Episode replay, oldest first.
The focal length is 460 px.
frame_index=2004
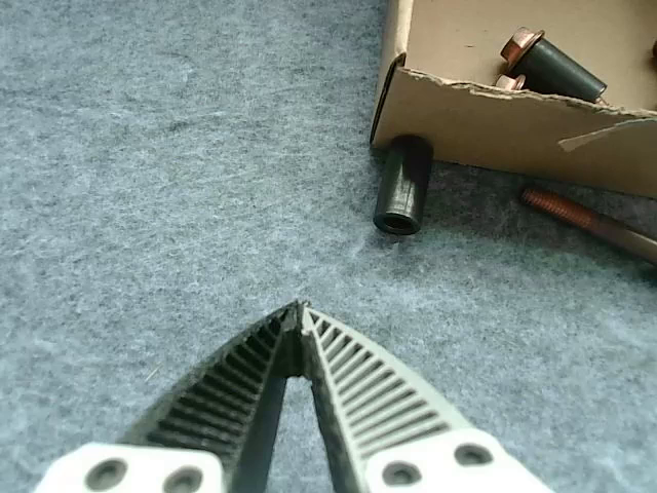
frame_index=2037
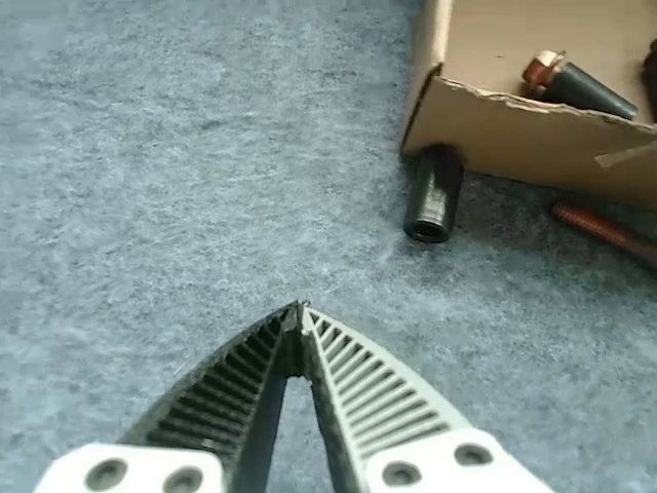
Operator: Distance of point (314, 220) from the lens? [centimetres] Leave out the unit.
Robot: 17.9
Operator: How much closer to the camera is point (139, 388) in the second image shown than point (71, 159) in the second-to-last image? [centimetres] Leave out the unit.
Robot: 2.9
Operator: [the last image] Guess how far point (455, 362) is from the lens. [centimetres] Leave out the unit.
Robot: 16.3
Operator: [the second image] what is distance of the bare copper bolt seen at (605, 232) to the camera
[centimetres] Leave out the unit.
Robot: 17.7
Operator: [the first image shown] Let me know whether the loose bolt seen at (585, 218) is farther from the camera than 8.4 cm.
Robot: Yes.
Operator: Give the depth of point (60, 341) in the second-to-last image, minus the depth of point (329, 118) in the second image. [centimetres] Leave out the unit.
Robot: -4.0
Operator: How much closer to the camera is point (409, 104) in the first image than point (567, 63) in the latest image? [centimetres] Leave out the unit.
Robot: 3.1
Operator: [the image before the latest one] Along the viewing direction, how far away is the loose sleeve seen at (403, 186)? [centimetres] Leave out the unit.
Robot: 16.9
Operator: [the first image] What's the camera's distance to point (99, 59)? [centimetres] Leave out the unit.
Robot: 20.0
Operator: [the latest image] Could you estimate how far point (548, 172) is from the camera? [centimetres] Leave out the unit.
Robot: 18.0
